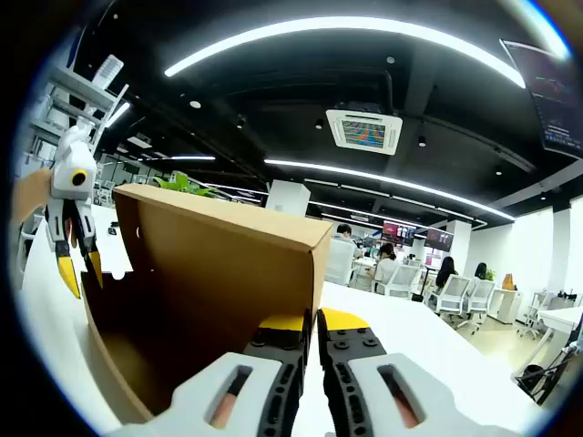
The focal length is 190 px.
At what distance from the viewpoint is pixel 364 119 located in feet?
6.702

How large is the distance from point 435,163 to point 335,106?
76.84 inches

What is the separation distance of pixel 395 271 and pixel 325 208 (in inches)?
130.53

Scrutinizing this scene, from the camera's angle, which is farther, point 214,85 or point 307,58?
point 214,85

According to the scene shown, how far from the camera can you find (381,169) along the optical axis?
3.480 meters

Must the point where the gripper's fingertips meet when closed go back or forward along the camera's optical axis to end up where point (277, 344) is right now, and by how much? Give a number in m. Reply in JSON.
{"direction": "back", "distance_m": 0.060}

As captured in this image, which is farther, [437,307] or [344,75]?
[437,307]

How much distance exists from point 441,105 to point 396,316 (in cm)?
232.3

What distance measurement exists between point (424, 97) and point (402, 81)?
33.0 cm

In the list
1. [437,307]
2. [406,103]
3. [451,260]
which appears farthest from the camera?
[451,260]

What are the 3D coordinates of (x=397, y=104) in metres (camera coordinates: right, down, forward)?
(1.119, -1.449, 1.857)

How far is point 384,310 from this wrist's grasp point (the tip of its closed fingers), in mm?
684

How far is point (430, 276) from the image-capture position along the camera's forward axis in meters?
2.891

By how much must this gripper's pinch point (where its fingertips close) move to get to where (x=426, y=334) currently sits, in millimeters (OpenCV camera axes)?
(368, 303, 314)

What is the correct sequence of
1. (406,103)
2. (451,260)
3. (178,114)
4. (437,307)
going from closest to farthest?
(406,103) < (437,307) < (451,260) < (178,114)

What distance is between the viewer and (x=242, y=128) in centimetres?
317.8

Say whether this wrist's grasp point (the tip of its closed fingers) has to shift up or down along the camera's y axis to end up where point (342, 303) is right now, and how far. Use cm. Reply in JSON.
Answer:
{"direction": "down", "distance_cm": 26.0}

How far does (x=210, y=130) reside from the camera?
10.906 ft

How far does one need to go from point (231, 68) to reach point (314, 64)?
3.554 feet

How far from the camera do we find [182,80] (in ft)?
6.119

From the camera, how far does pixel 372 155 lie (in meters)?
3.089

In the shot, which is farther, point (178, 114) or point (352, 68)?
point (178, 114)

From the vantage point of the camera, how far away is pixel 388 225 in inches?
128.17

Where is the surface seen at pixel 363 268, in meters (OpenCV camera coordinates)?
(0.891, 0.730, 2.858)

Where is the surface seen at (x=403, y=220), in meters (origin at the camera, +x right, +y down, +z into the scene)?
(2.740, -0.020, 5.009)

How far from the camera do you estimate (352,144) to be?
271.7 centimetres

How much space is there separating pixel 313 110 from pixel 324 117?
20.1cm
